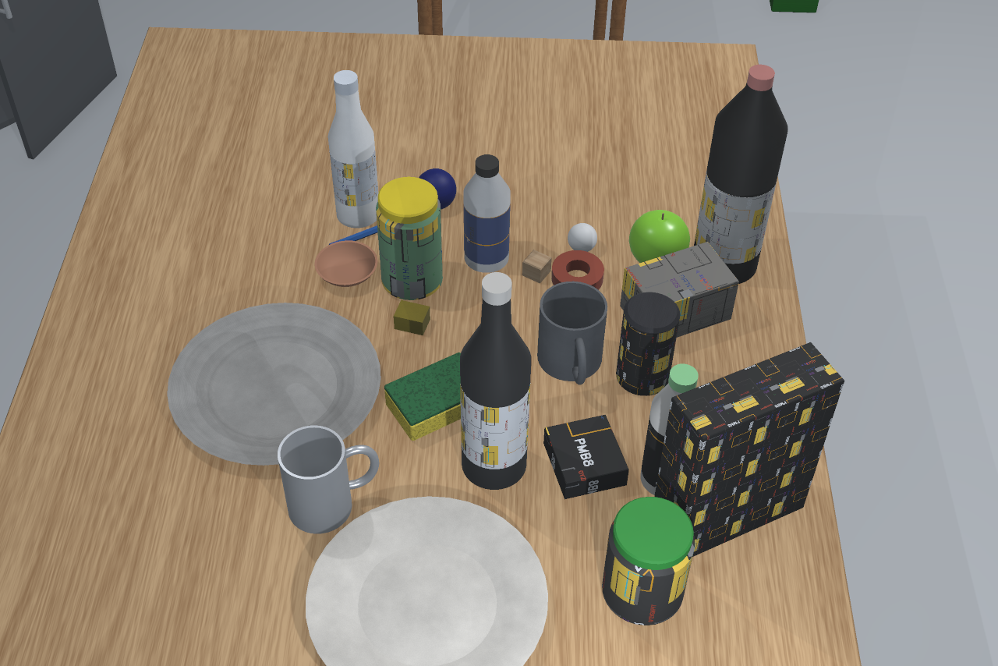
Of the mug at pixel column 571, row 345 and the jar at pixel column 648, row 561, which has the smaller depth? Answer: the jar
Of the cube at pixel column 536, row 266 and the surface at column 47, row 292, which has the smaller depth? Answer: the cube at pixel column 536, row 266
Of the surface at column 479, row 252 and the surface at column 501, row 641, which has the smaller depth? Answer: the surface at column 501, row 641
For this image, determine the depth of the can at pixel column 647, row 343. (in m) Roughly is fine. Answer: 1.5 m
